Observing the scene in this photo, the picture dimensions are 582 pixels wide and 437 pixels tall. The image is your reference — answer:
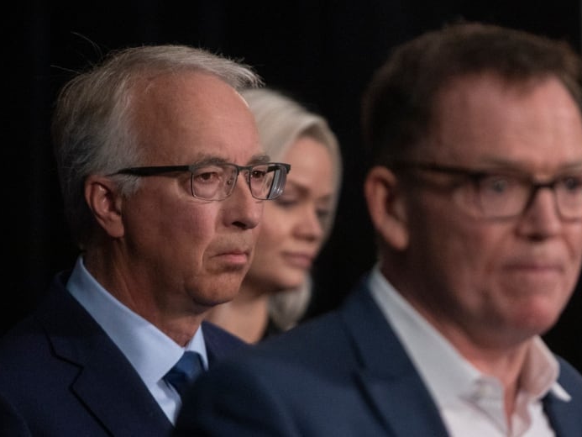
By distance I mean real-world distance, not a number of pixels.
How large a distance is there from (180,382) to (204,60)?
71 cm

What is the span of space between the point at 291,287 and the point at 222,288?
2.66 meters

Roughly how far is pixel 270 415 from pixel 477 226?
33cm

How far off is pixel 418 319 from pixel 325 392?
7.5 inches

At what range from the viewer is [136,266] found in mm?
4462

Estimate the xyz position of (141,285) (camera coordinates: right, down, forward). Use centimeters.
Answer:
(-27, 12, 443)

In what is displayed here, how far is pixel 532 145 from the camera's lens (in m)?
2.86

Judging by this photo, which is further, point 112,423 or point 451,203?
point 112,423

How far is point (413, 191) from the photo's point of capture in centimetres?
295

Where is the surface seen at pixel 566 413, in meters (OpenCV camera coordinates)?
(0.37, 0.26, 3.27)

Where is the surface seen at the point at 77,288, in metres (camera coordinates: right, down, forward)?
(-0.39, 0.13, 4.48)

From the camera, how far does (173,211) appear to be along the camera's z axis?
4465mm

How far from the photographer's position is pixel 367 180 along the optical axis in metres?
3.00

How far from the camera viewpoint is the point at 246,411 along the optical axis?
2803mm

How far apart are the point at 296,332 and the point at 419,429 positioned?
263mm

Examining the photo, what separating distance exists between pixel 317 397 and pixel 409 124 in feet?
1.19

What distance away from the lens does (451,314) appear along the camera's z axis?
2955 millimetres

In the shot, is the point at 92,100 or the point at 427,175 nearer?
the point at 427,175

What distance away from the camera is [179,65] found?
4723mm

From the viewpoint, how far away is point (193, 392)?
2934 millimetres

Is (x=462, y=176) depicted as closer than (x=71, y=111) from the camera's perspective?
Yes
